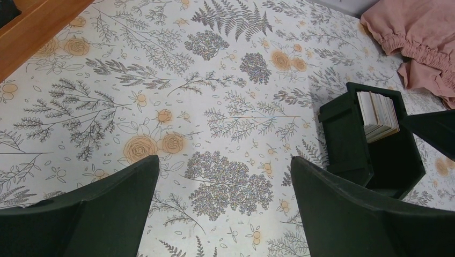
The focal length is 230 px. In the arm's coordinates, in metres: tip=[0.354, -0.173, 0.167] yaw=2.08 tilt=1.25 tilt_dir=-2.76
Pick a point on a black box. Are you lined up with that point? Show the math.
Black box: at (381, 164)
Where the gripper would land, going straight down: (180, 186)
Offset right in the image ≈ 0.332 m
Offset up in the image ≈ 0.047 m
Image right, in the arm's axes = (cos(yaw), sin(yaw)) = (cos(2.08), sin(2.08)) = (-0.487, 0.873)
Image up, in the arm's axes = (-sin(yaw), cos(yaw)) = (-0.873, -0.487)
Move = offset right · image right + offset up · image up = 0.332 · (-0.487, 0.873) + 0.047 · (-0.873, -0.487) = (-0.203, 0.267) m
Goal = tip + move = (0.354, -0.173) + (-0.203, 0.267) = (0.151, 0.094) m
Length of the move = √((-0.203)² + 0.267²) = 0.335 m
Lined up (within 0.02 m)? 0.335 ≥ 0.02, so no
